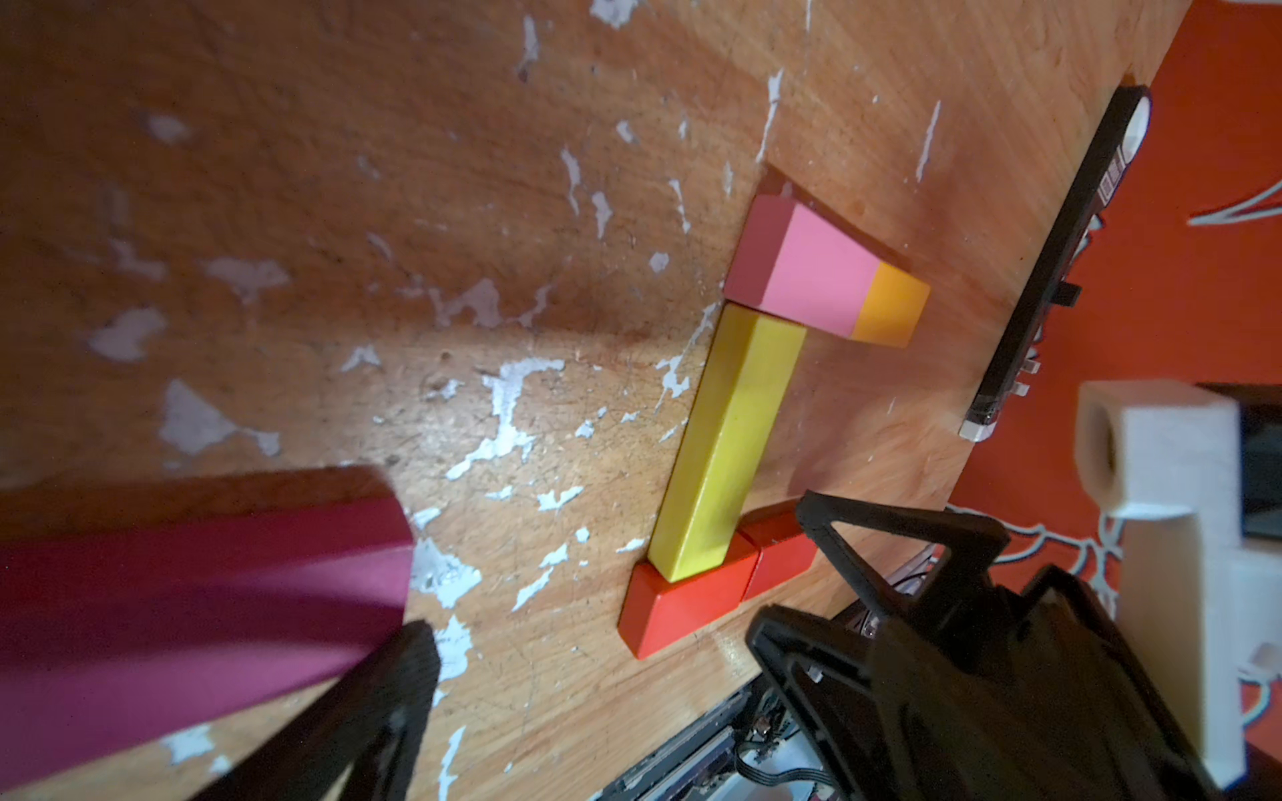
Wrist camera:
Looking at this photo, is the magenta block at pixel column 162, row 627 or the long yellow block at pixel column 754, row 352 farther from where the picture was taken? It's the long yellow block.
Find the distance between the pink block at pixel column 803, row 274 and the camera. I'd estimate 13.3 cm.
